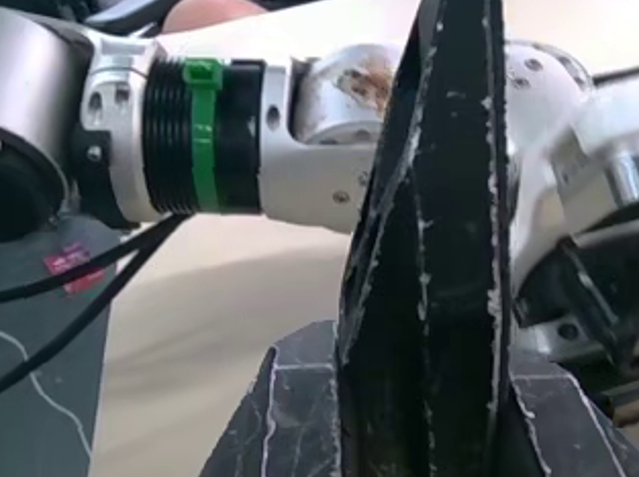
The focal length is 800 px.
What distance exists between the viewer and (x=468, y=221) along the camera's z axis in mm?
69

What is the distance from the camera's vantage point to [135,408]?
0.305 metres

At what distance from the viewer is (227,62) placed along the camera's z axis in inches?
11.14

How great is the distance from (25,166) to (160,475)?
114 millimetres

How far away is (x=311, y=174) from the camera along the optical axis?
10.83 inches

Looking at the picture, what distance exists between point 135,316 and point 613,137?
245 millimetres

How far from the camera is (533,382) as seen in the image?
77mm

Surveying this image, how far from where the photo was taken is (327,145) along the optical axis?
0.271m

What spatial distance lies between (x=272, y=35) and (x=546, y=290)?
0.471m

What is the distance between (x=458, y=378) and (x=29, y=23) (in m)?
0.261

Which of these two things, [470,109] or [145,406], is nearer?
[470,109]

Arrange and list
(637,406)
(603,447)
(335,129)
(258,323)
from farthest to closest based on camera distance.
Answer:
(258,323) → (335,129) → (637,406) → (603,447)

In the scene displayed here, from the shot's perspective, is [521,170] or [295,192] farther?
[295,192]

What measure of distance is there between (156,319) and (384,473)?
0.926ft

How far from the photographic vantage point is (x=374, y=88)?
0.274m

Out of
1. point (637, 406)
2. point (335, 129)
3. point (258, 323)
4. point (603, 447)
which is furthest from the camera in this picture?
point (258, 323)

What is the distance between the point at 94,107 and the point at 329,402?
229 millimetres

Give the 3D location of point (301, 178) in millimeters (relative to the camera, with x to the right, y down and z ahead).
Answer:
(-6, -21, 276)

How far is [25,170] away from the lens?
270 millimetres

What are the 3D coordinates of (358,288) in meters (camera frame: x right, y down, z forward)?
(0.004, 0.005, 0.077)

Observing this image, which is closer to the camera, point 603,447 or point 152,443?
point 603,447

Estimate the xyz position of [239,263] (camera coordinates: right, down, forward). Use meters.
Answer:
(-0.036, 0.012, 0.368)

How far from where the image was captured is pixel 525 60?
243 millimetres
